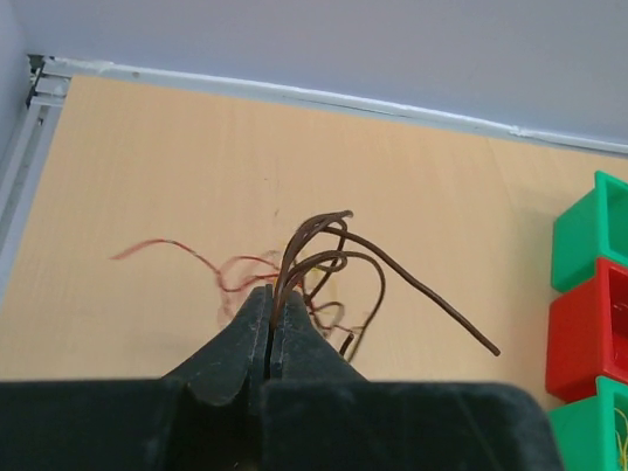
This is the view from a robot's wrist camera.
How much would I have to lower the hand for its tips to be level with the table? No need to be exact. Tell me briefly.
The drop is 23 centimeters.
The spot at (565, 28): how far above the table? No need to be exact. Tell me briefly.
It's 14 centimeters up.
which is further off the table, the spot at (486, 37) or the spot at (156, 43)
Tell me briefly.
It's the spot at (486, 37).
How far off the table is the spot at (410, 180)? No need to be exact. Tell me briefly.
Its height is 0 centimeters.
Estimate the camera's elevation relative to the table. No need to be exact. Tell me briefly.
It's 36 centimeters up.
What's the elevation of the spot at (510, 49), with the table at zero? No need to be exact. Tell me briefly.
Its height is 10 centimeters.
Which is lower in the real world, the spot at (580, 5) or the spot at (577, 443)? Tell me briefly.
It's the spot at (577, 443).
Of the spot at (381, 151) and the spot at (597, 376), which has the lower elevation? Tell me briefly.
It's the spot at (381, 151).
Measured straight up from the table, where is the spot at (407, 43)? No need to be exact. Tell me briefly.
It's 8 centimeters up.
